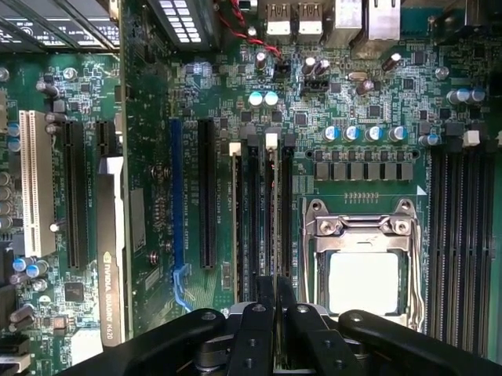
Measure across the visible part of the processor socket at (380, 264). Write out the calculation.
Actual span ≈ 6.6 cm
Endpoints: (314, 264), (420, 264)
Span in pixels = 420 − 314 = 106 px
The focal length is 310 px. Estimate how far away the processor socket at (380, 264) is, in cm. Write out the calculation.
Depth = focal length × actual span / span in pixels = 310 × 6.6 / 106 = 19.3 cm
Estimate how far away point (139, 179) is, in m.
0.133
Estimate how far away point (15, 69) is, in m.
0.187
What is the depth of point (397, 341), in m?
0.087
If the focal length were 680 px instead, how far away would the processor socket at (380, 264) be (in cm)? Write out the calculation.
Depth = focal length × actual span / span in pixels = 680 × 6.6 / 106 = 42.3 cm
